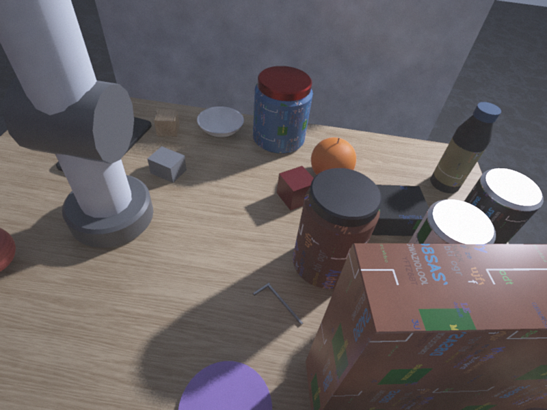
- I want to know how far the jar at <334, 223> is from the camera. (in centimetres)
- 34.5 cm
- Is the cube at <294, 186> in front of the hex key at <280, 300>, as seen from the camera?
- No
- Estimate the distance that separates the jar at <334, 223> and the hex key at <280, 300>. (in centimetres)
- 12.5 cm
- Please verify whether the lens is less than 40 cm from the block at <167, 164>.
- No
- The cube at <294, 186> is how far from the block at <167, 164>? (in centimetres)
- 18.6 cm
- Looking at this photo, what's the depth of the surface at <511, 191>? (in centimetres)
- 39.1 cm
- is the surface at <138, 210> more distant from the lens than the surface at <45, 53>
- Yes
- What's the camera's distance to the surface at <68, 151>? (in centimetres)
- 34.8 cm
